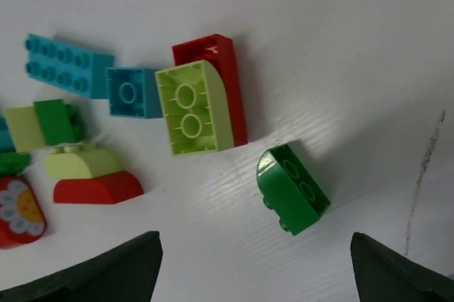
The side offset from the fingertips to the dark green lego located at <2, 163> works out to 0.220 m to the left.
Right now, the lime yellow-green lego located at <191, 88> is 0.094 m from the gripper tips.
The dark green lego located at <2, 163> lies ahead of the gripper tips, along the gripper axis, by 0.120 m.
